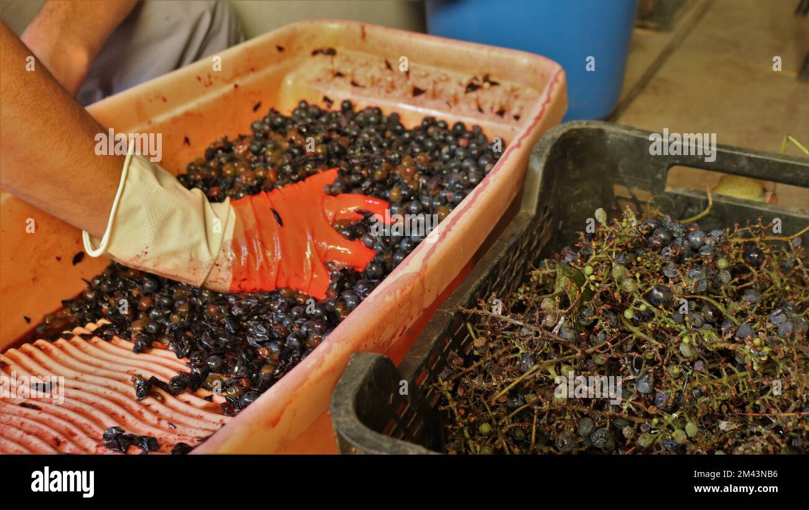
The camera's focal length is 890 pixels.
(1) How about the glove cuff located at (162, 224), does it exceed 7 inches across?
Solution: Nope.
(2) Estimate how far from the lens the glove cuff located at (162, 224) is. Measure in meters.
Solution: 0.808
